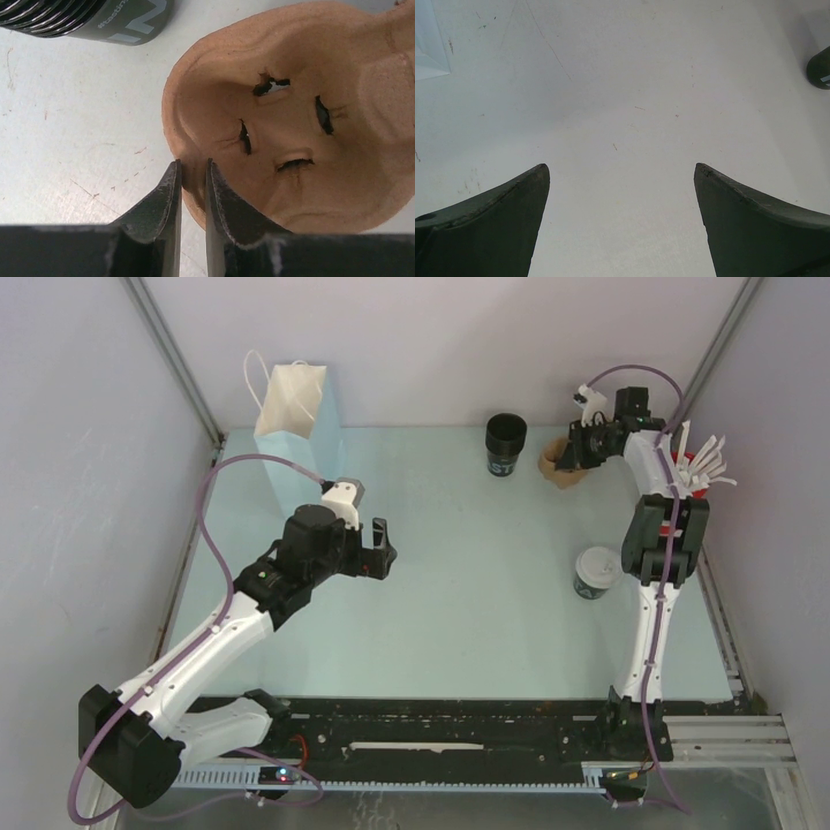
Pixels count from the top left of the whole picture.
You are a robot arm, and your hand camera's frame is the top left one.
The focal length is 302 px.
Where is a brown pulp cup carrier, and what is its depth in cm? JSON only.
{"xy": [332, 127], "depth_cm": 15.0}
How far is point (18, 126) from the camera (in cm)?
29.0
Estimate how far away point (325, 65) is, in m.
0.139
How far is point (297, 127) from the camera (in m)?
0.161
